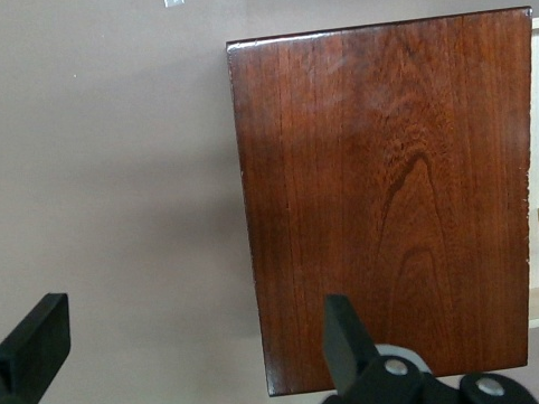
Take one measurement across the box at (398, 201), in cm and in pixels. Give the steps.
True size ≈ 25.4 cm
Edges: (247, 219), (527, 186)
Size in pixels = √((527 - 247)² + (219 - 186)²) = 282 px
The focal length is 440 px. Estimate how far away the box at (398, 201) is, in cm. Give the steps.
Depth = focal length × true size / size in pixels = 440 × 25.4 / 282 = 39.6 cm
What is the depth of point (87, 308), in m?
0.631
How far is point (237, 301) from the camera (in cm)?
63.1
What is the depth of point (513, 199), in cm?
38.7
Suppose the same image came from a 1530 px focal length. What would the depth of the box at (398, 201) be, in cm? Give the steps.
Depth = focal length × true size / size in pixels = 1530 × 25.4 / 282 = 137.8 cm
